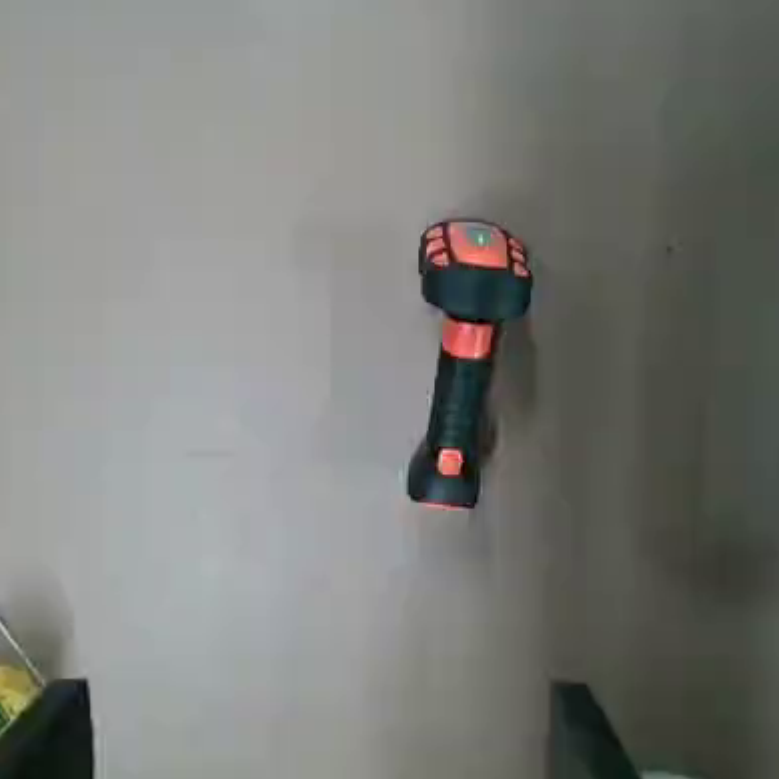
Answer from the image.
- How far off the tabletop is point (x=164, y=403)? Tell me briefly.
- Its height is 0 millimetres.
